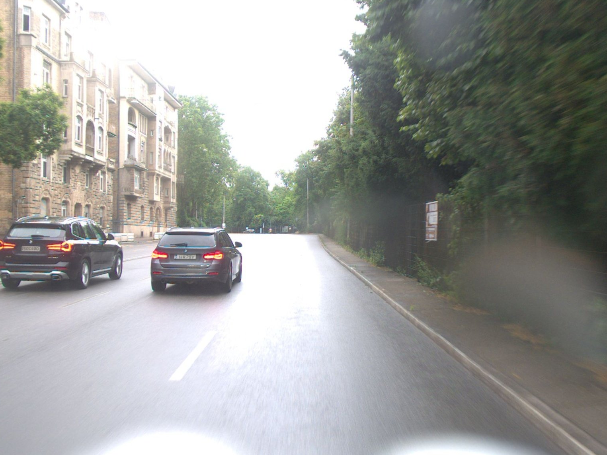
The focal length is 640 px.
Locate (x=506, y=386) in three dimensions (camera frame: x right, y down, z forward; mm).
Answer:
(1858, 1394, 5863)

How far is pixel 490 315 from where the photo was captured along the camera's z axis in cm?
982

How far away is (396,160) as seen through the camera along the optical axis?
727 inches

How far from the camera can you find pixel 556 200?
6769 mm

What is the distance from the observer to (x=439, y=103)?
8878mm

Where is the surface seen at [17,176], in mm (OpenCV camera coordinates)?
(-20688, -3507, 46948)

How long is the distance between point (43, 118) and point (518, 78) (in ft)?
109

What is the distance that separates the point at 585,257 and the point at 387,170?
475 inches

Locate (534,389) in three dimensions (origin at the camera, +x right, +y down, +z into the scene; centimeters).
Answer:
(200, 134, 554)

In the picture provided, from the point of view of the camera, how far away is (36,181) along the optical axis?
157 ft

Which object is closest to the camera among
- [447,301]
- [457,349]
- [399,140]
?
[457,349]

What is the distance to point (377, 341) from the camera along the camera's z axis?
8.64 m

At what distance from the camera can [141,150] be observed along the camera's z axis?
250ft

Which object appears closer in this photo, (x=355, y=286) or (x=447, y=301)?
(x=447, y=301)

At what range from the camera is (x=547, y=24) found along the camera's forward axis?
497 cm

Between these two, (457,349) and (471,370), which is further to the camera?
(457,349)

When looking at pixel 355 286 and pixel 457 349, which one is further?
pixel 355 286

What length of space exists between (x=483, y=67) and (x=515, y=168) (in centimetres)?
257

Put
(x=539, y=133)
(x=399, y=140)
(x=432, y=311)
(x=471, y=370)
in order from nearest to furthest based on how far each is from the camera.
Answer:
(x=539, y=133), (x=471, y=370), (x=432, y=311), (x=399, y=140)

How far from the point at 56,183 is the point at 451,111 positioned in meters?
48.0

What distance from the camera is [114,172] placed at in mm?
65812

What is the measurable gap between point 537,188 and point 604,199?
0.77m

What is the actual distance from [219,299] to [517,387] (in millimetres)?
8354
